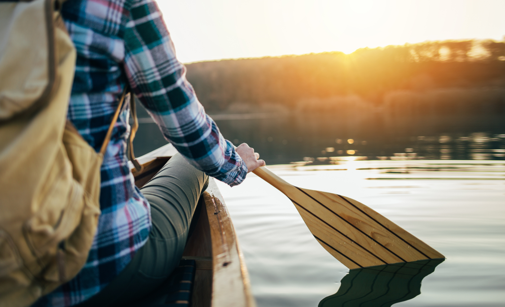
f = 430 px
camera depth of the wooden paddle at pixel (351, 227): 102.5 cm
